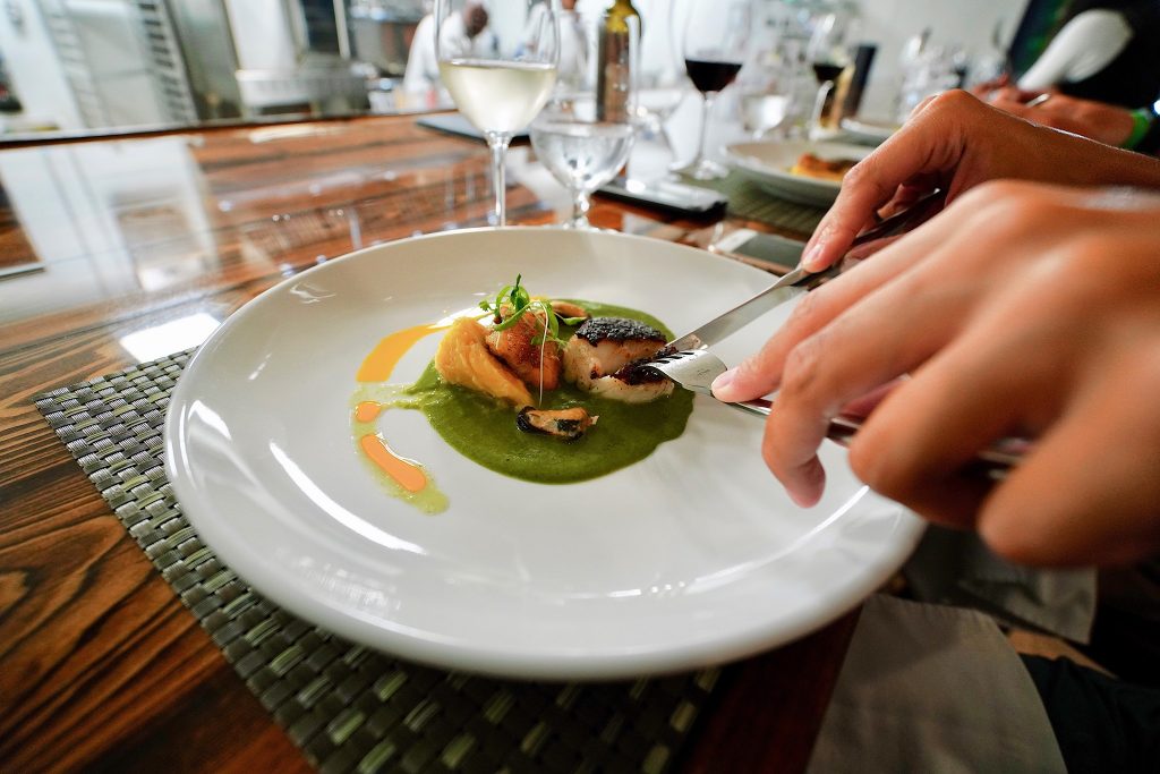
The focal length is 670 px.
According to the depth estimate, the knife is 0.246m from the camera.
